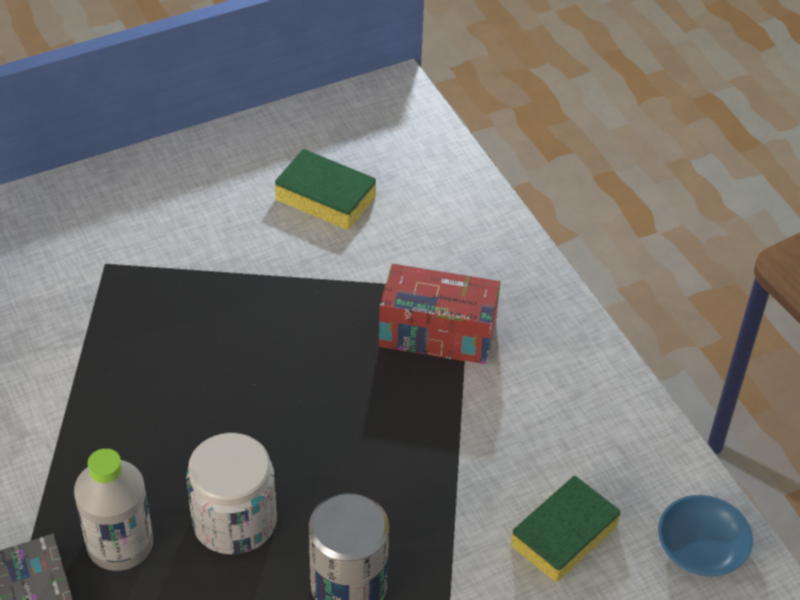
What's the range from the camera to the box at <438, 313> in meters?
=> 1.69
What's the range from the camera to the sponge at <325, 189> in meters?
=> 1.86
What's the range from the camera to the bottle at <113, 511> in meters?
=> 1.48
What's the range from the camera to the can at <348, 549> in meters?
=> 1.44
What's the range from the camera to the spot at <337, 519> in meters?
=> 1.46
